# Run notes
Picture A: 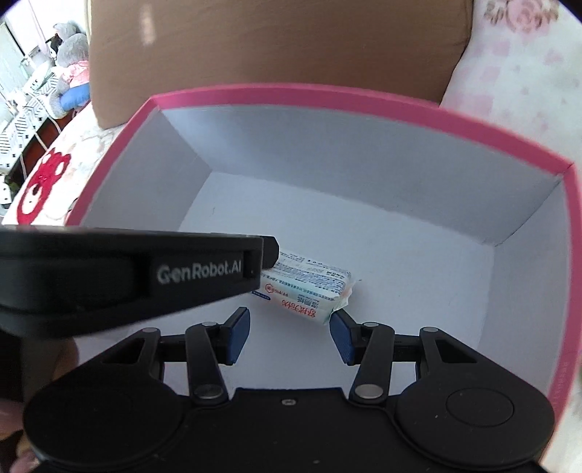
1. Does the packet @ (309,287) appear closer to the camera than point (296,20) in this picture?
Yes.
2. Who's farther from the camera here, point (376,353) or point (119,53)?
Point (119,53).
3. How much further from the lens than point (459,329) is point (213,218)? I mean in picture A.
3.1 inches.
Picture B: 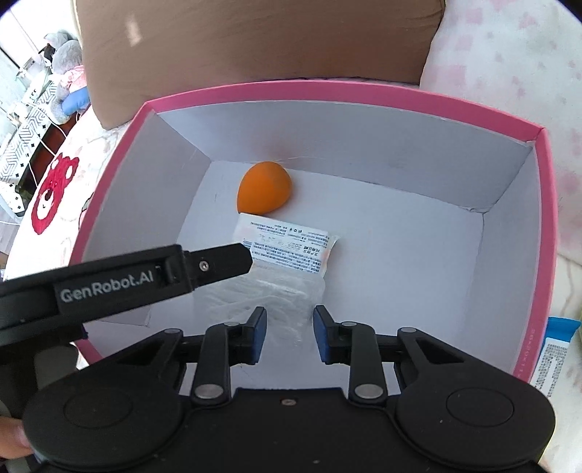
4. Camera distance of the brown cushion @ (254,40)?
7.8 inches.
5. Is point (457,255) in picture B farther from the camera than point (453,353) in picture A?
Yes.
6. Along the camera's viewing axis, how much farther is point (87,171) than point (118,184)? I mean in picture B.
8.5 inches.
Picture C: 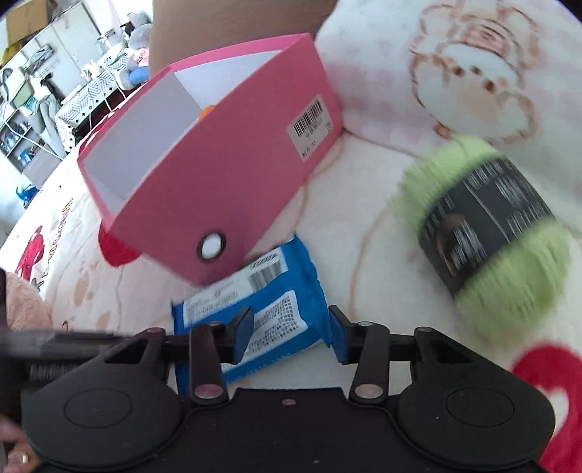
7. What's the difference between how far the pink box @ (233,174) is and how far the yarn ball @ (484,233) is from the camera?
3.0 inches.
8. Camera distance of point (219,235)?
7.4 inches.
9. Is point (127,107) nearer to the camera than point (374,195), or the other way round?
Point (374,195).
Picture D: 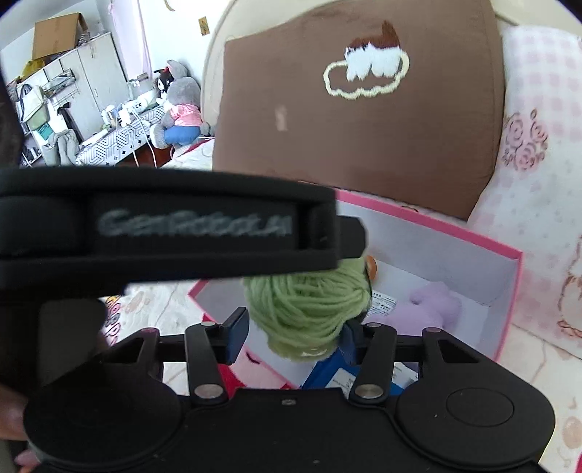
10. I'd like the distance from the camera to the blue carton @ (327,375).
8.6 inches.
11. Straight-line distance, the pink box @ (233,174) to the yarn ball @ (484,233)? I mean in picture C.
5.9 inches.
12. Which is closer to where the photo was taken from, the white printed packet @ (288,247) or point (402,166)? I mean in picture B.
Point (402,166).
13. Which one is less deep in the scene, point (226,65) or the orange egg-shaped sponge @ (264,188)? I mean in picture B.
The orange egg-shaped sponge @ (264,188).
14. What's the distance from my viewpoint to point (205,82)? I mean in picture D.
32.8 inches.
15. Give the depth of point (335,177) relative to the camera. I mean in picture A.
7.8 inches.
